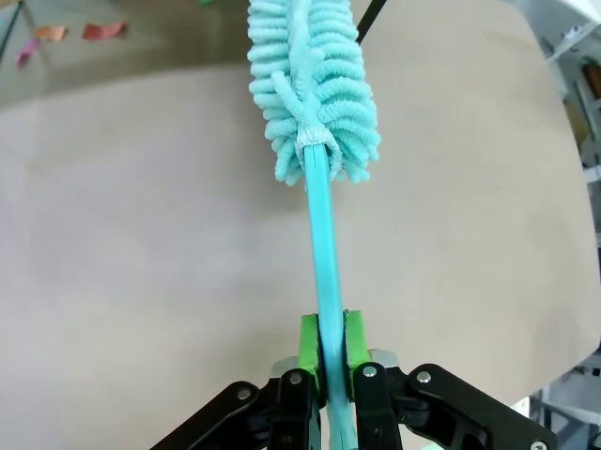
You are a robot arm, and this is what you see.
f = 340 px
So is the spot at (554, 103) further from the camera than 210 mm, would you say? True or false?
true
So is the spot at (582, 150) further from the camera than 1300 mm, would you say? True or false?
true
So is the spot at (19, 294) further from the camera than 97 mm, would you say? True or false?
true
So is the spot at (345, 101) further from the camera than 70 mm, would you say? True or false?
true
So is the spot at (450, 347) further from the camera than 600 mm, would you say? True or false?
false
